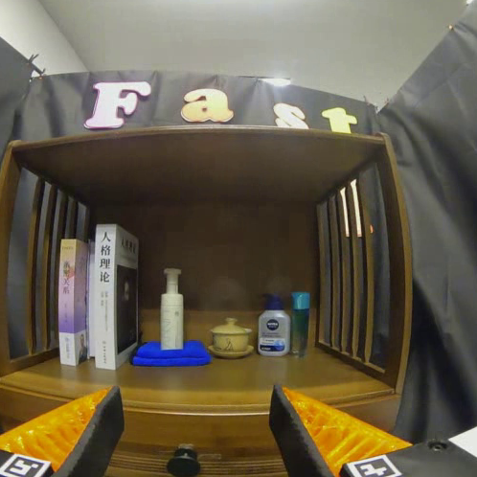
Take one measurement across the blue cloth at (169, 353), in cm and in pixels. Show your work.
Physical size ≈ 12.4 cm
Edge pixels: (135, 354), (208, 352)
Size in the image = √((208 − 135)² + (354 − 352)²) = 73 px
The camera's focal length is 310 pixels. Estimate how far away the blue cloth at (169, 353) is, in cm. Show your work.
Depth = focal length × physical size ÷ size in the image = 310 × 12.4 ÷ 73 = 52.7 cm
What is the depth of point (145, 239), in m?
0.696
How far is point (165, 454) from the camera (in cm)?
30.6
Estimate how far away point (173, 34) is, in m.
1.889
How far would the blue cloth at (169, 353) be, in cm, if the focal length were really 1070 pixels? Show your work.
Depth = focal length × physical size ÷ size in the image = 1070 × 12.4 ÷ 73 = 181.8 cm
